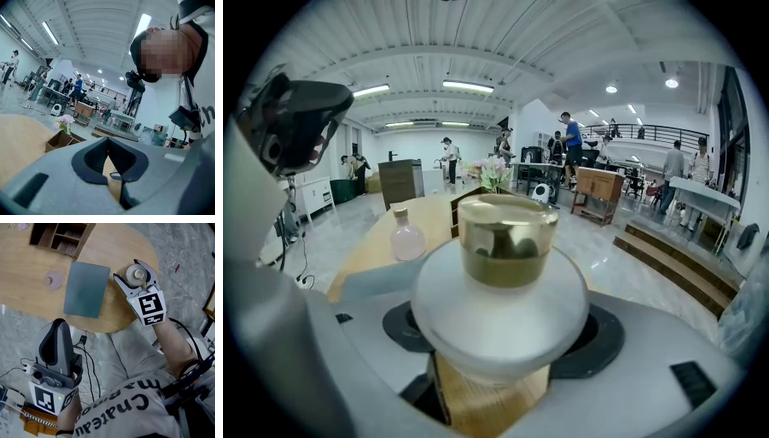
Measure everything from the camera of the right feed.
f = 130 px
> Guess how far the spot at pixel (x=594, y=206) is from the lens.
1.866 m
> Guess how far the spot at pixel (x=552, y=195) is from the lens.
2.328 m
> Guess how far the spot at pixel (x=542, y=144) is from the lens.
4.779 m
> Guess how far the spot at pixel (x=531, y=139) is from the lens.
4.374 m
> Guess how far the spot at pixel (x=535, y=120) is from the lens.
4.134 m
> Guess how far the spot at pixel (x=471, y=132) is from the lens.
5.344 m
